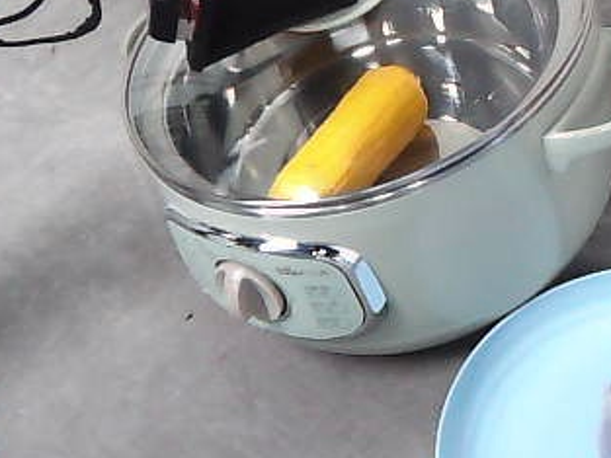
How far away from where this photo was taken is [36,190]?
65.9 centimetres

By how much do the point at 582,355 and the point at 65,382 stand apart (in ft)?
0.986

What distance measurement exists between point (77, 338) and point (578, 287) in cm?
30.5

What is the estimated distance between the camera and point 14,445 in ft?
1.683

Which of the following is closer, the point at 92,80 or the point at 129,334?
the point at 129,334

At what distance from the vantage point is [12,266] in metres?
0.614

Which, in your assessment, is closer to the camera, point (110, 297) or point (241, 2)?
point (241, 2)

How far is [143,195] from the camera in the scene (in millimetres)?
618

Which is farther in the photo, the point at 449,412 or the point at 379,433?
the point at 379,433

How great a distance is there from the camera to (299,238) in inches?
15.18

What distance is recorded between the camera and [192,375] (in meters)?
0.506

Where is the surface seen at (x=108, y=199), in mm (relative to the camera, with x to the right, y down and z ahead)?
(-140, -21, 627)

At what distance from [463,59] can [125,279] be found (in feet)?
0.830

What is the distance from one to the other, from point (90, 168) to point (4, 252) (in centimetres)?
8.7

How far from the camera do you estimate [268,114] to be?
20.39 inches

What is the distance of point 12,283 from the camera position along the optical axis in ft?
1.974

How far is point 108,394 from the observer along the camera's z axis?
0.515 m

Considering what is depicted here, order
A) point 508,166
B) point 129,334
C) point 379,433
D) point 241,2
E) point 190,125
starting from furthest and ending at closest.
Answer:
point 129,334 → point 190,125 → point 379,433 → point 241,2 → point 508,166

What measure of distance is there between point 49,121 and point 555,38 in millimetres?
439

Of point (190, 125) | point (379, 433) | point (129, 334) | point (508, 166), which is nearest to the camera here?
point (508, 166)

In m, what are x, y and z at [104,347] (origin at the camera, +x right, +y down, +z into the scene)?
(-0.124, 0.074, 0.540)

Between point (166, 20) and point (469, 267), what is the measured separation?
7.01 inches

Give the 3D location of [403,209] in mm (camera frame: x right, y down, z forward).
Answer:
(41, -8, 369)
